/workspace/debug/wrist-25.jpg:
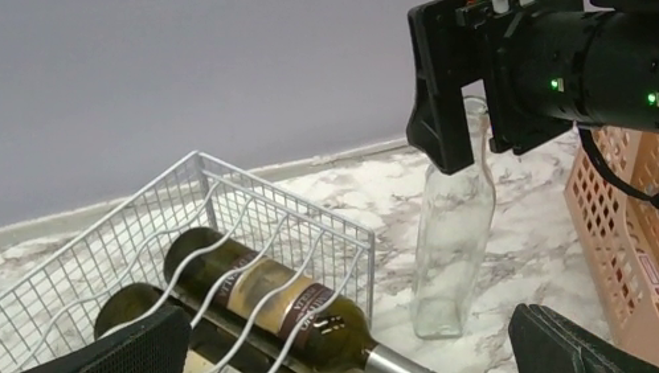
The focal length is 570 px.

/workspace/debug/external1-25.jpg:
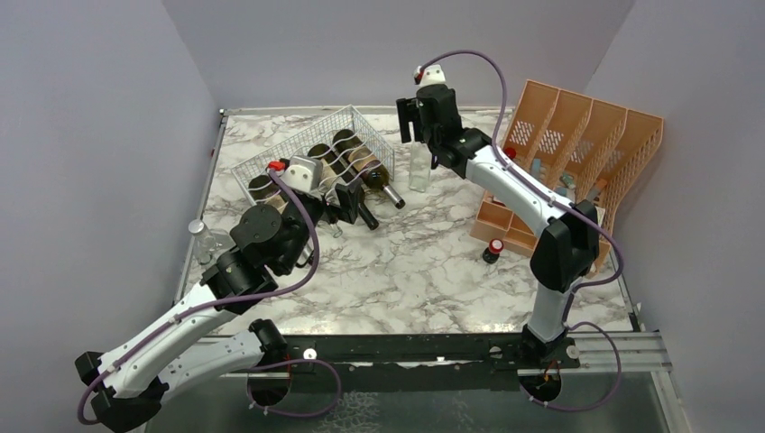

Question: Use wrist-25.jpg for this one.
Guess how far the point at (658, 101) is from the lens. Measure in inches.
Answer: 9.4 inches

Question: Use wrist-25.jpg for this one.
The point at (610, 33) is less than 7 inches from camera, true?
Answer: No

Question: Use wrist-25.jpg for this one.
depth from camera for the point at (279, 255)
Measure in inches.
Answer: 25.9 inches

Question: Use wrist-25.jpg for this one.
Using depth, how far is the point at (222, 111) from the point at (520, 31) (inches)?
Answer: 18.3 inches

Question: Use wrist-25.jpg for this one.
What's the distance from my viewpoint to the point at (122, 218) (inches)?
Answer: 28.1 inches

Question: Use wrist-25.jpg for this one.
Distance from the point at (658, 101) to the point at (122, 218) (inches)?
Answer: 24.4 inches

